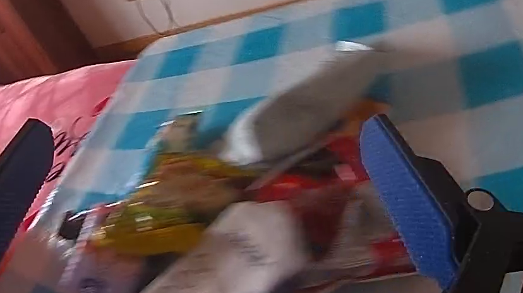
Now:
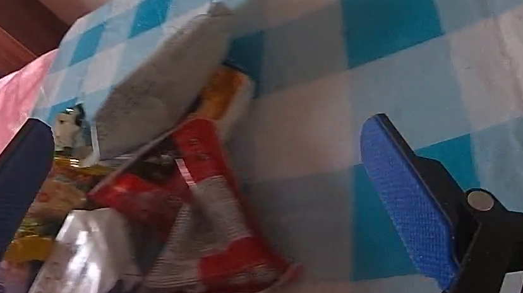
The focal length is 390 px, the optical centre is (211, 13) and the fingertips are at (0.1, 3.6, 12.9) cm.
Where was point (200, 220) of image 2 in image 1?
[364, 215]
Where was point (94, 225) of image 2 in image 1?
[264, 217]
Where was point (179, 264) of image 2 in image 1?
[351, 251]
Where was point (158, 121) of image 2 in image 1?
[305, 134]
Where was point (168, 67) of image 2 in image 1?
[330, 87]
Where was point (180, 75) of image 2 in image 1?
[337, 96]
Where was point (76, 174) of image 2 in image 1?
[218, 173]
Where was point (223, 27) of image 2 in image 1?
[378, 62]
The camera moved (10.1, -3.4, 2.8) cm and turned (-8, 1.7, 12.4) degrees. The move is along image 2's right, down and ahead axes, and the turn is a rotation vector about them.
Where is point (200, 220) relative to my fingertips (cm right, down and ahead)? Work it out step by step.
Same point in image 1: (364, 215)
Lens distortion: too large to triangulate
Depth ≈ 16.4 cm
Right of the camera ≈ -0.5 cm
Down from the camera ≈ 9.7 cm
From the fingertips = (right, down, depth) − fingertips = (-0.5, 9.7, 16.4) − (0.1, 3.6, 12.9) = (-0.6, 6.1, 3.5) cm
Would the fingertips close on that exact spot? no
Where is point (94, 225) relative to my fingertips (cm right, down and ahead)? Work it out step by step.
Same point in image 1: (264, 217)
Lens distortion: too large to triangulate
Depth ≈ 16.7 cm
Right of the camera ≈ -5.8 cm
Down from the camera ≈ 10.6 cm
From the fingertips = (right, down, depth) − fingertips = (-5.8, 10.6, 16.7) − (0.1, 3.6, 12.9) = (-5.9, 7.0, 3.8) cm
Would the fingertips close on that exact spot? no
